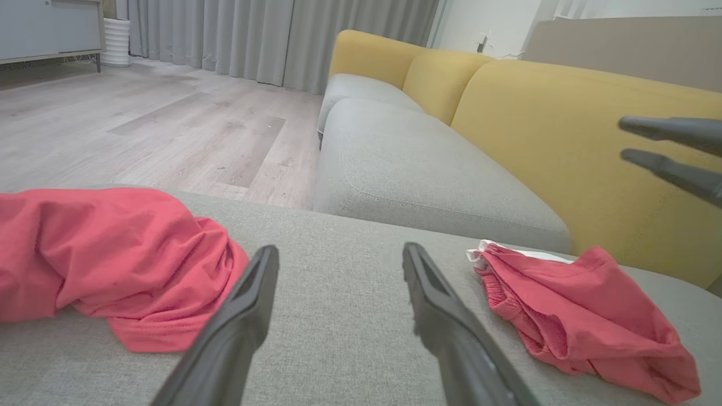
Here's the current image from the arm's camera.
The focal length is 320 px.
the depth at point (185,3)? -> Roughly 3.135 metres
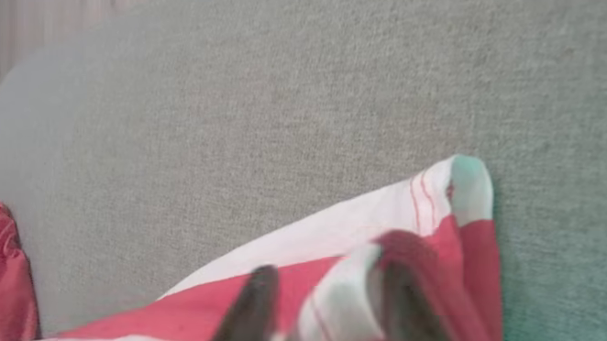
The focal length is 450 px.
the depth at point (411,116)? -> Roughly 0.145 metres
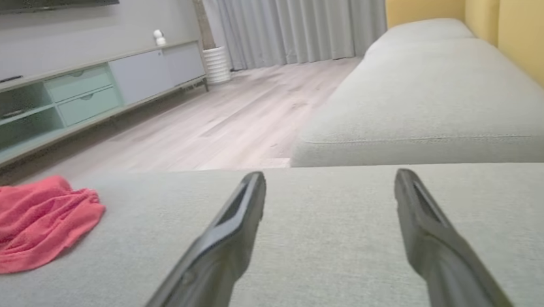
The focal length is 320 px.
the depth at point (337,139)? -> Roughly 0.641 metres
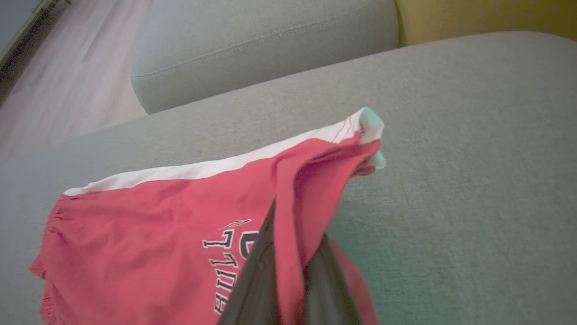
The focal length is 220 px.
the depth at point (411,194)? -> Roughly 0.173 metres
